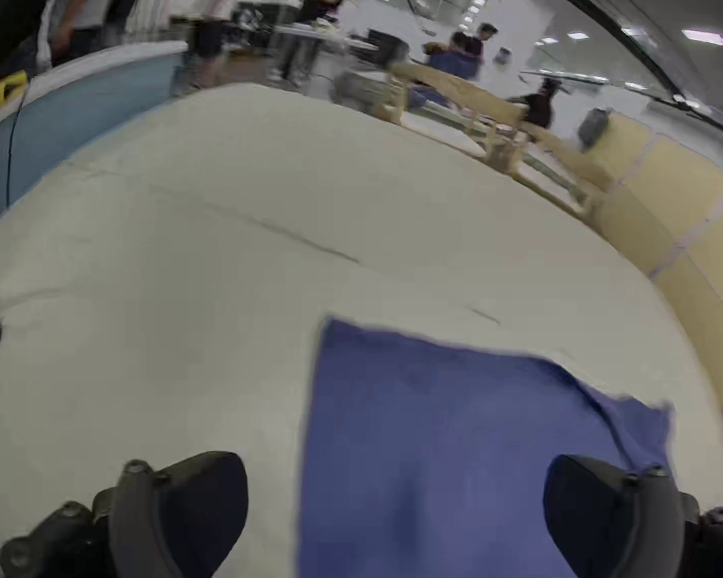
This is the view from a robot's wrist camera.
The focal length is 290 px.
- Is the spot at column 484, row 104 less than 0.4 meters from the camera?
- Nope.
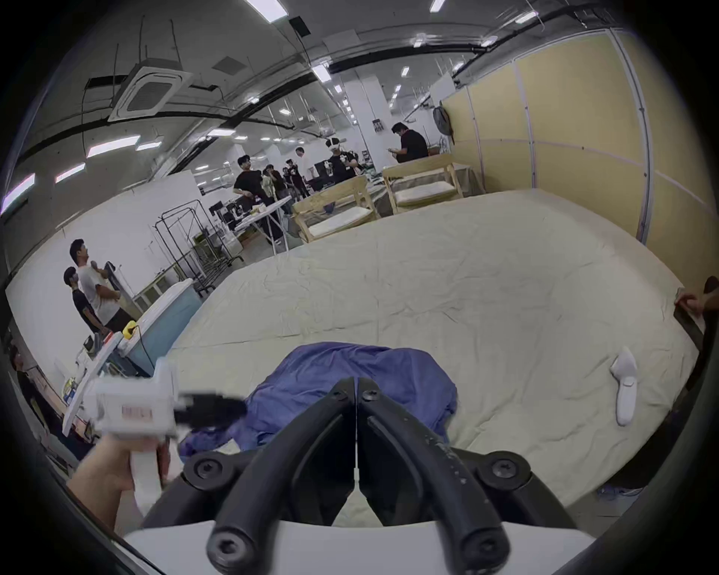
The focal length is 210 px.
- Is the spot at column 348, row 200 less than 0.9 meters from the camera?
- Nope.
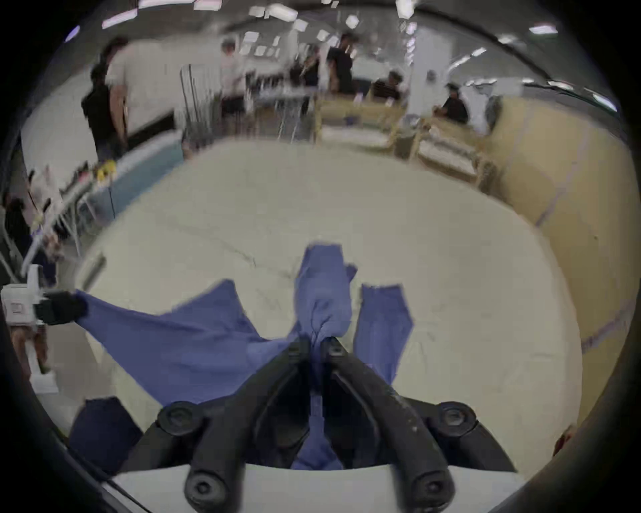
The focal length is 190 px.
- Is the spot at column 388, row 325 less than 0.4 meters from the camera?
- Yep.
